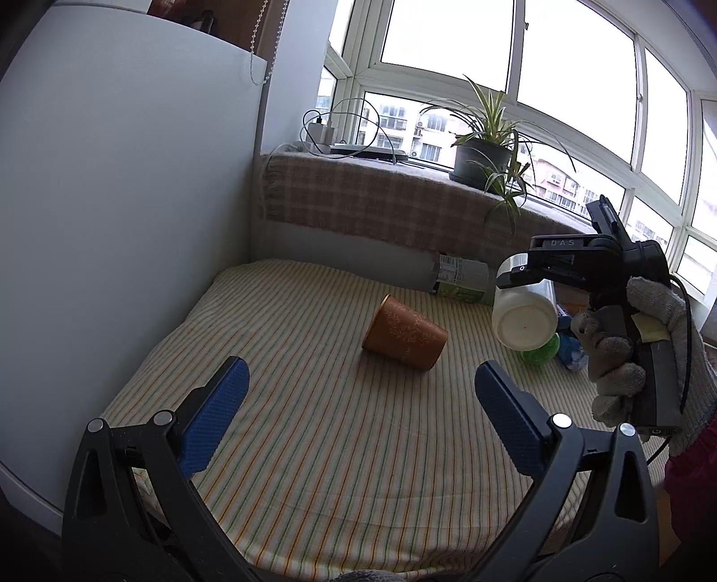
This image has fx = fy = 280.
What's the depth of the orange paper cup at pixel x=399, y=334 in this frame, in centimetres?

29.2 centimetres

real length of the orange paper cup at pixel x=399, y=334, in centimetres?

8.4 centimetres

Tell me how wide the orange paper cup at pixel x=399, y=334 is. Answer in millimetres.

57 millimetres

